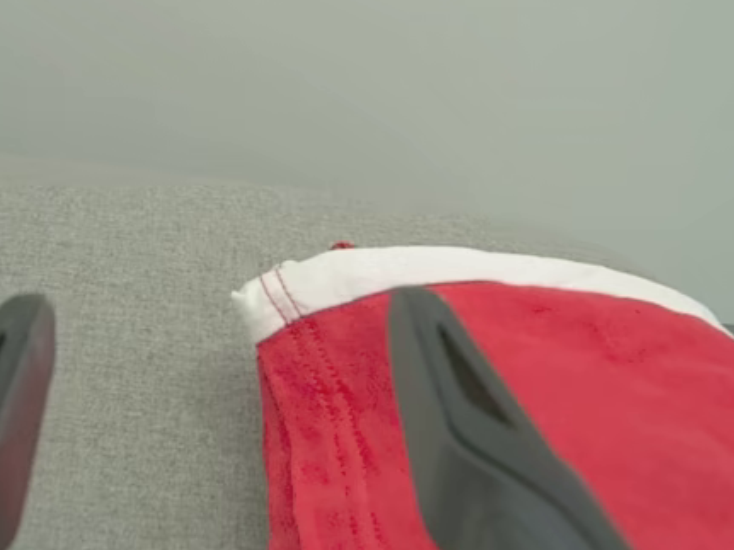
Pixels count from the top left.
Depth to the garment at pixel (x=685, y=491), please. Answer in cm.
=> 21.8 cm.
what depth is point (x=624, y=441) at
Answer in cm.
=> 22.0 cm.
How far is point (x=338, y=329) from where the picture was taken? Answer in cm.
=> 23.6 cm.
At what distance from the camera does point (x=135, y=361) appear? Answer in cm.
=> 27.2 cm.
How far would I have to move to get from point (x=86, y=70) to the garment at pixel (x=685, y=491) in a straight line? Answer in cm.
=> 55.2 cm.
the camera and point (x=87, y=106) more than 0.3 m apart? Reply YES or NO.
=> YES.
